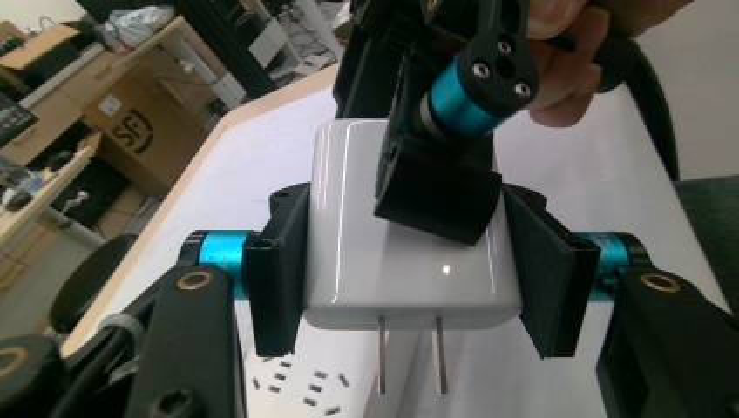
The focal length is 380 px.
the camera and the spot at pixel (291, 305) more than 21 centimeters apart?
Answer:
No
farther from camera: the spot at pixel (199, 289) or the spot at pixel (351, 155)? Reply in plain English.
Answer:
The spot at pixel (351, 155) is farther.
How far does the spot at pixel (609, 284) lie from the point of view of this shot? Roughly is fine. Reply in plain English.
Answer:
About 8 centimeters from the camera.
